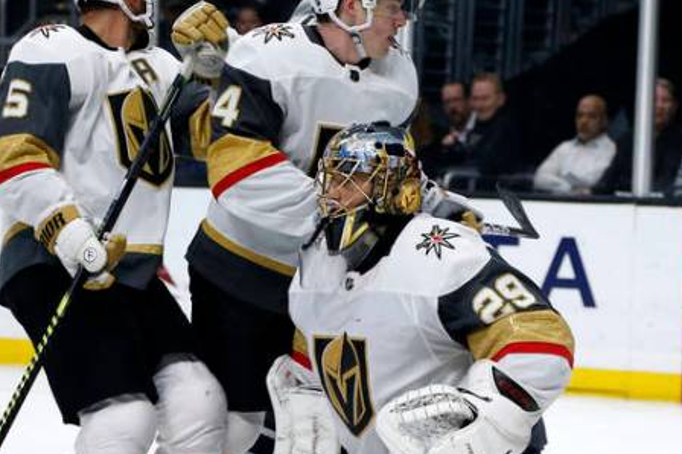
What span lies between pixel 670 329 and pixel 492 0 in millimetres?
3564

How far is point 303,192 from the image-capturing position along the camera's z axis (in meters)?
7.29

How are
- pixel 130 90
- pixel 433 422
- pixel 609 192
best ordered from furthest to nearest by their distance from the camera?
pixel 609 192
pixel 130 90
pixel 433 422

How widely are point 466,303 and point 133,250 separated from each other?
111 cm

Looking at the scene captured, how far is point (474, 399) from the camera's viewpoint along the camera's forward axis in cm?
597

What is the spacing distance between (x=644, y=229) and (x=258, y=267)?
672 centimetres

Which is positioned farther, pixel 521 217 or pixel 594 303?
pixel 594 303

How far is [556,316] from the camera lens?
6.12 m

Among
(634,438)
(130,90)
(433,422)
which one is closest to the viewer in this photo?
(433,422)

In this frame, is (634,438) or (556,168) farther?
(556,168)

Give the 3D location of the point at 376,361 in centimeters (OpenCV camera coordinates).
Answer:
(5, 21, 638)

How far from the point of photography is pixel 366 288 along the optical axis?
252 inches

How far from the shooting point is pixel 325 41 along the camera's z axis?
7489mm

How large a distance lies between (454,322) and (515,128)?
9.27m

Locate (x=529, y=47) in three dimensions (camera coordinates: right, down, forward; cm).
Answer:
(78, -74, 1728)

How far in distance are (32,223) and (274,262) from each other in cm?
67

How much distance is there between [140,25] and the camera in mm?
7415

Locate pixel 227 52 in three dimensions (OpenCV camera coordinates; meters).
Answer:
(-0.21, -0.32, 7.54)

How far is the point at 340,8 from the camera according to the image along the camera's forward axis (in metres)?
7.40

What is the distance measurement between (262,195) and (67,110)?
424 mm

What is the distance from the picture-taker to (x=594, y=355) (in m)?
14.3

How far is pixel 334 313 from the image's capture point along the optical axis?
651 centimetres
